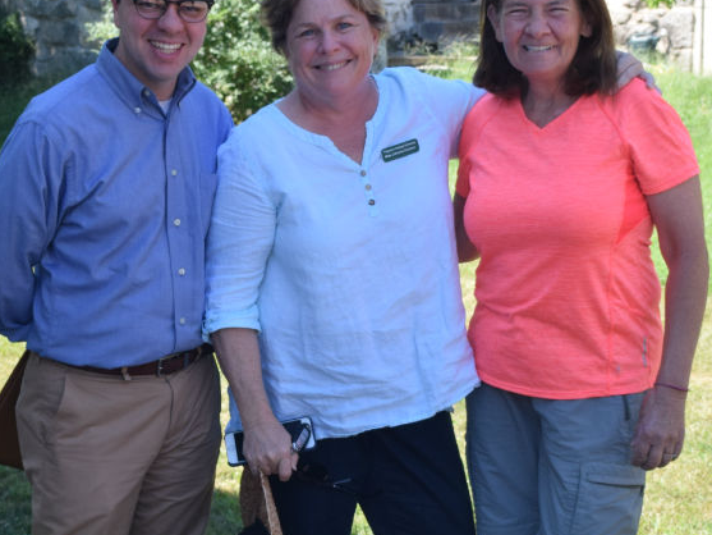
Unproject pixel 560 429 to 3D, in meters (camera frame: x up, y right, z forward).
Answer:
(-0.38, 0.49, 2.79)

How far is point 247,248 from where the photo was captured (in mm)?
2748

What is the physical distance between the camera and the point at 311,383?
9.19 ft

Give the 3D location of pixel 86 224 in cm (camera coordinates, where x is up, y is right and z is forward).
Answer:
(10, -64, 275)

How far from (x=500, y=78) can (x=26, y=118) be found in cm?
118

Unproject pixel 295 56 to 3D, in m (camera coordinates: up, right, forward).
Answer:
(0.51, -0.15, 2.81)

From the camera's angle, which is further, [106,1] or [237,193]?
[106,1]

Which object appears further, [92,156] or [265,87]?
[265,87]

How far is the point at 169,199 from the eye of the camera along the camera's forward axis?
283 cm

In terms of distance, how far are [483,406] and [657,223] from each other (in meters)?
0.63

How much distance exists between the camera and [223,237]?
2.77 meters

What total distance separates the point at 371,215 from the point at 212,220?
39 centimetres

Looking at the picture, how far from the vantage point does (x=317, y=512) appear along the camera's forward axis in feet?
9.27

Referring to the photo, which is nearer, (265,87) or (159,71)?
(159,71)

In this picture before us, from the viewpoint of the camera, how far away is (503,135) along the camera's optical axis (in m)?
2.85

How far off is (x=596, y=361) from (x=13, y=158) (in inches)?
57.5

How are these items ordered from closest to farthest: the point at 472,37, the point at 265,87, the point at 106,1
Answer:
the point at 265,87 < the point at 106,1 < the point at 472,37

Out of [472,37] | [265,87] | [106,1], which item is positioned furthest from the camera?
[472,37]

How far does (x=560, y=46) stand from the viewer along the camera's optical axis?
2748 millimetres

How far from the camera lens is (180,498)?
304 cm

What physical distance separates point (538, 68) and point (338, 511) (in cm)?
117

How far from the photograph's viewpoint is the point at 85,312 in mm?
2778

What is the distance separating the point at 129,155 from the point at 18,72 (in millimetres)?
11403
